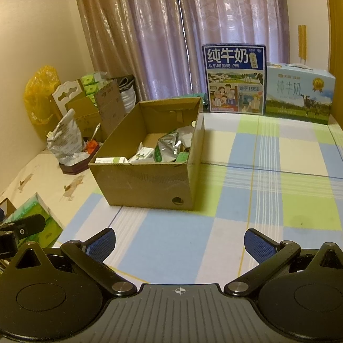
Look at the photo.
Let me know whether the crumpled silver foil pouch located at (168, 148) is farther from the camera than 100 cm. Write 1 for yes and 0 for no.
0
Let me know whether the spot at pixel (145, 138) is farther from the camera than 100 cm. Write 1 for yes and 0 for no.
0
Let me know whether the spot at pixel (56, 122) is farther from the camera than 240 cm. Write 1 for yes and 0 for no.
0
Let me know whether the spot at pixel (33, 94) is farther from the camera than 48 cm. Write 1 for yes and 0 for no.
1
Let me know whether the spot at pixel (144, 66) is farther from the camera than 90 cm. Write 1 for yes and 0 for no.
1
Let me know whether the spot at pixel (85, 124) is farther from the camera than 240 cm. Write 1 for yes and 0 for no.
0
